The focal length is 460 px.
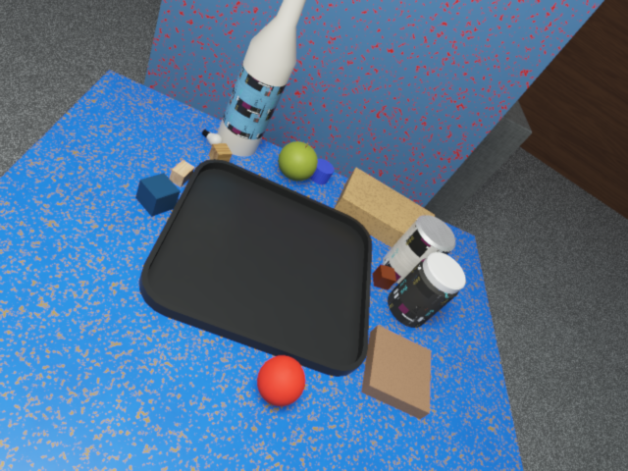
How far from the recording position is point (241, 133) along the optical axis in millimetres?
782

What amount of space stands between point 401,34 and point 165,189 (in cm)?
64.6

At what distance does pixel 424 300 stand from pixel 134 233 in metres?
0.42

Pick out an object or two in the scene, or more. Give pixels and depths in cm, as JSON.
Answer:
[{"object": "block", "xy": [384, 277], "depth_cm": 73.6}, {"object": "can", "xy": [419, 244], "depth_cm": 72.0}, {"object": "box", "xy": [378, 207], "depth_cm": 82.6}]

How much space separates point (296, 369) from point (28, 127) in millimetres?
1488

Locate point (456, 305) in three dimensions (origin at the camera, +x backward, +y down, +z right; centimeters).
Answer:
(-81.2, 12.4, 25.2)

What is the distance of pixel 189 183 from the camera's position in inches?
27.34

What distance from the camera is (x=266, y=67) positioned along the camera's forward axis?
2.284ft

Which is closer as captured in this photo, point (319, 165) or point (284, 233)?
point (284, 233)

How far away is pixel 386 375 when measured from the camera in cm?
61.6

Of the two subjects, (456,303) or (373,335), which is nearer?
(373,335)

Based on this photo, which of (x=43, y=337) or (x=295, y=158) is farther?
(x=295, y=158)

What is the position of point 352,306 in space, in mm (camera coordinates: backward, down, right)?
(-698, 108, 59)

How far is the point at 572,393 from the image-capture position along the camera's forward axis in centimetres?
188.4

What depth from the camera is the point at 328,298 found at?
0.69 m

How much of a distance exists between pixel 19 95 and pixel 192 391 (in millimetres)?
1579

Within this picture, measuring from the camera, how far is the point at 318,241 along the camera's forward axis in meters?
0.76

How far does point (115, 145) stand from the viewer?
704 millimetres
